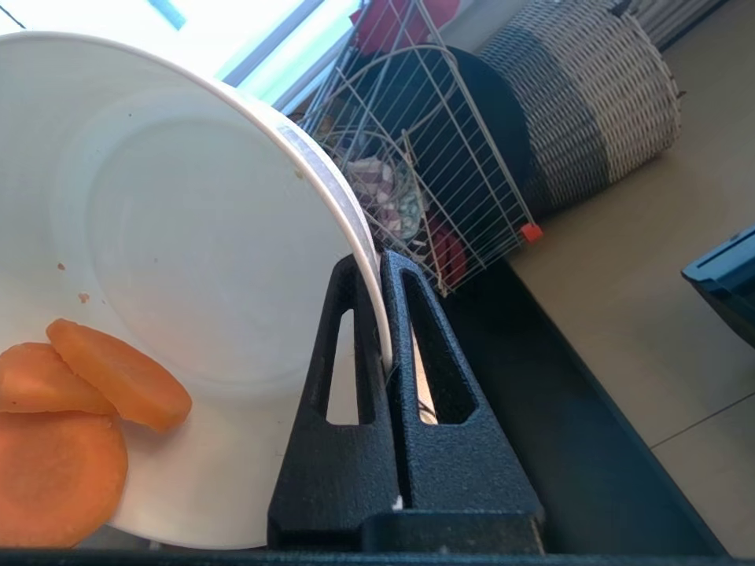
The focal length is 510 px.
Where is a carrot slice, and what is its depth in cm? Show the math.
Location: (150, 398)
Edges: (67, 320), (177, 424)
Size in the image = √((177 - 67)² + (424 - 320)²) = 151 px
Real size ≈ 4.9 cm
Distance from the camera = focal length × real size / size in the image = 510 × 4.9 / 151 = 16.5 cm
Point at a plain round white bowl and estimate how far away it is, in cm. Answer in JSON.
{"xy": [104, 197], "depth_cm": 16.0}
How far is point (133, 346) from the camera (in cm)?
17.7
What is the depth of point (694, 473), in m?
0.649
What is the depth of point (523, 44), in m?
0.929
